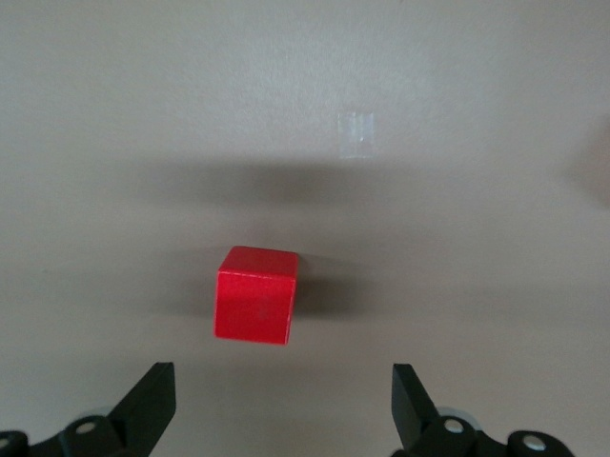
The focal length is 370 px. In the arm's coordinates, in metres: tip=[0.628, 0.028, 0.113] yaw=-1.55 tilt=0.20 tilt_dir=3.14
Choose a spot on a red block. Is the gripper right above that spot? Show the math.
Red block: at (257, 278)
Spot straight below the gripper: (292, 297)
Gap right in the picture ≈ -0.021 m
Gap up in the picture ≈ 0.013 m
Picture right, in the arm's axes = (cos(yaw), sin(yaw)) = (cos(-1.55), sin(-1.55)) = (0.021, -1.000)
Picture up, in the arm's axes = (-sin(yaw), cos(yaw)) = (1.000, 0.021)
Move = gap right × picture right + gap up × picture up = -0.021 × (0.021, -1.000) + 0.013 × (1.000, 0.021) = (0.013, 0.021) m
Goal = tip + move = (0.628, 0.028) + (0.013, 0.021) = (0.641, 0.049) m
Length of the move = √(0.013² + 0.021²) = 0.025 m
Lined up (within 0.02 m)? 0.025 ≥ 0.02, so no
